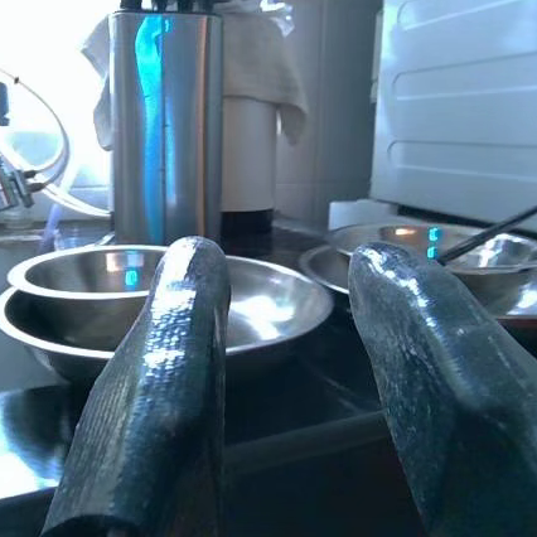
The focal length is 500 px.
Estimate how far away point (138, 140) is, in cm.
48.9
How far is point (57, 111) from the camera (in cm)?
56.7
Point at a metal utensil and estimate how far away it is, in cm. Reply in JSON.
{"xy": [450, 256], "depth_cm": 37.1}
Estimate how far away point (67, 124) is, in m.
0.572
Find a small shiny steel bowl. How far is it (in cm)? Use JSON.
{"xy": [497, 288], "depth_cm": 31.1}
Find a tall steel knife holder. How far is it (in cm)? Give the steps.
Location: (164, 54)
Endpoints: (112, 127), (221, 127)
Size in pixels = 221 - 112 = 109 px
True size ≈ 10.8 cm
Distance = focal length · true size / size in pixels = 500 · 10.8 / 109 = 49.5 cm
